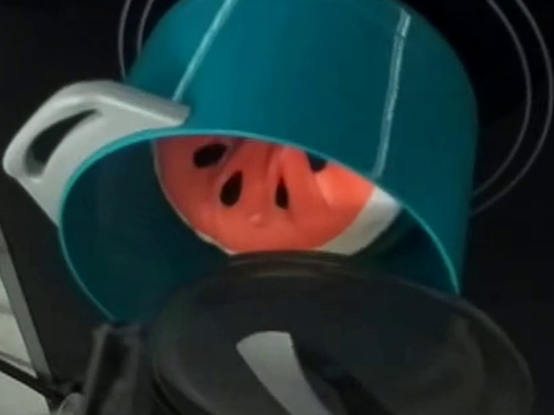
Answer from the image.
Tell me the depth offset from point (139, 389) to point (222, 305). Approximately 135mm.
how far is it point (222, 305) to point (433, 165) Approximately 69mm.
From where this photo was taken, how far away is the lid near (347, 361)? Approximately 280mm.
